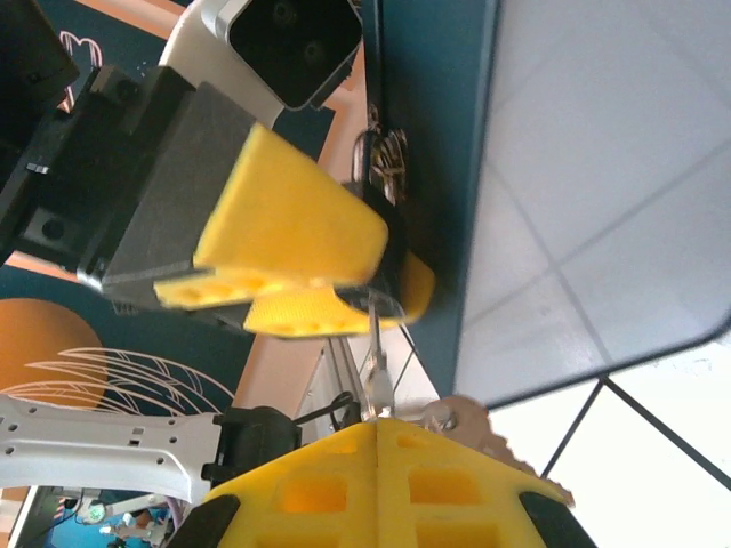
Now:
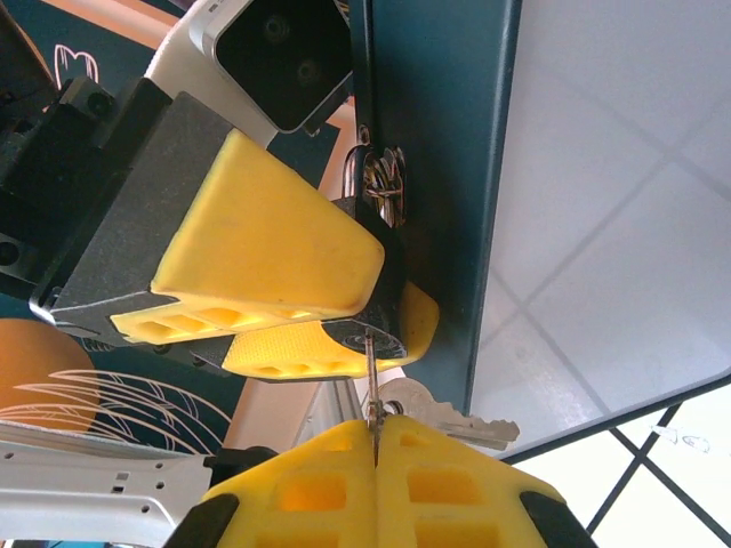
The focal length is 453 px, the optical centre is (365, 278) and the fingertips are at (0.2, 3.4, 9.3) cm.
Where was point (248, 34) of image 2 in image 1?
[258, 19]
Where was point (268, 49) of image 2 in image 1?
[278, 32]
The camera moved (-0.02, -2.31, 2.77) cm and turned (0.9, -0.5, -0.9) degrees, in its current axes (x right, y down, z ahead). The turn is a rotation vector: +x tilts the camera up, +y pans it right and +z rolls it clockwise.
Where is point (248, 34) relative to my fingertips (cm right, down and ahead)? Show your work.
Same point in image 1: (258, 19)
Lens distortion: too large to triangulate
Depth ~ 13.6 cm
Right of the camera = (x - centre x) * depth / focal length = (248 - 365) * 13.6 / 453 = -3.5 cm
Down from the camera = (y - centre y) * depth / focal length = (34 - 278) * 13.6 / 453 = -7.3 cm
From the fingertips = (right, down, depth) - fingertips = (-3.5, -7.3, 13.6) - (0.2, 3.4, 9.3) = (-3.7, -10.7, 4.3) cm
Between the fingers? no
